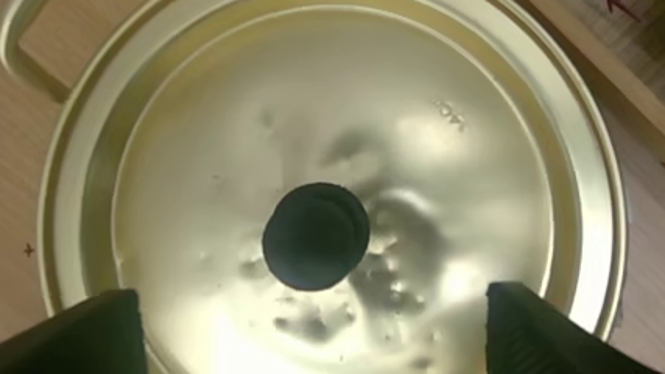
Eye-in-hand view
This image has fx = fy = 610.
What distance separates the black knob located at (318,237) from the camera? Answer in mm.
The depth is 150 mm.
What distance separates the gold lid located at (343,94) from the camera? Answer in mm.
The depth is 178 mm.
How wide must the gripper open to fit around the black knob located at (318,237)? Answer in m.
About 0.031 m, judging by the image.
